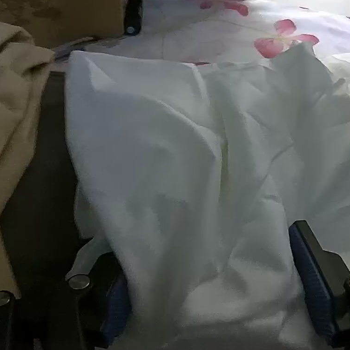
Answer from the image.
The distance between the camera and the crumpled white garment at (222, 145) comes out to four inches.
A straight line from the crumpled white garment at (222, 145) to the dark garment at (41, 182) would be three inches long.
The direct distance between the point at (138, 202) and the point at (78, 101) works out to two inches.
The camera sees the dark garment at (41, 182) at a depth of four inches.
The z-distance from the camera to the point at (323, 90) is five inches.
